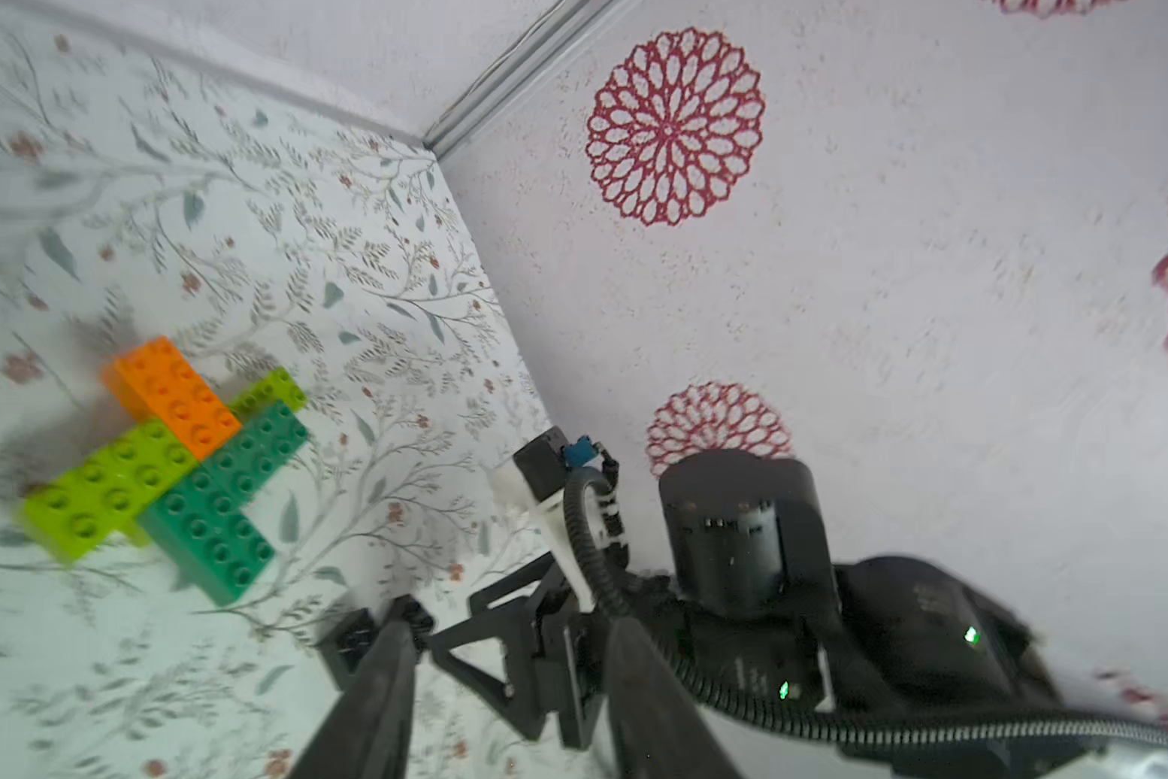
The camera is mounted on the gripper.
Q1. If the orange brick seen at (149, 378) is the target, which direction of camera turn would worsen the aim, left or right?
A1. Right.

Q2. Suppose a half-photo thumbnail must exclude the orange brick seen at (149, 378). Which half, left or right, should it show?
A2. Right.

